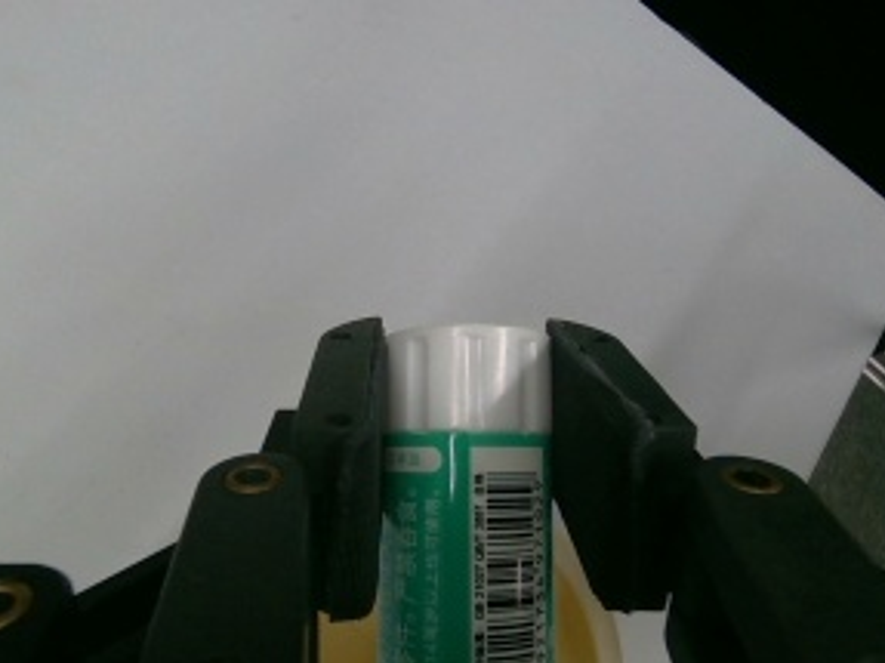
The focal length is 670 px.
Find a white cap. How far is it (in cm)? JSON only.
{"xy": [467, 368], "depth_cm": 8.9}
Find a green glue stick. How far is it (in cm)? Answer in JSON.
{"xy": [467, 599], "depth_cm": 8.1}
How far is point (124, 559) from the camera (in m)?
0.239
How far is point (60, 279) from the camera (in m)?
0.261
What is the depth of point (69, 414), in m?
0.248
